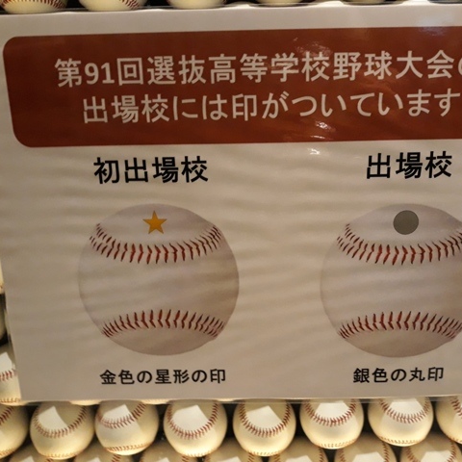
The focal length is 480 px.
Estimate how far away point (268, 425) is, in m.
0.526
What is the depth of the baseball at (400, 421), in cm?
55.9
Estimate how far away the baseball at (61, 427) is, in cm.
57.3
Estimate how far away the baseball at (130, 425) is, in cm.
57.1
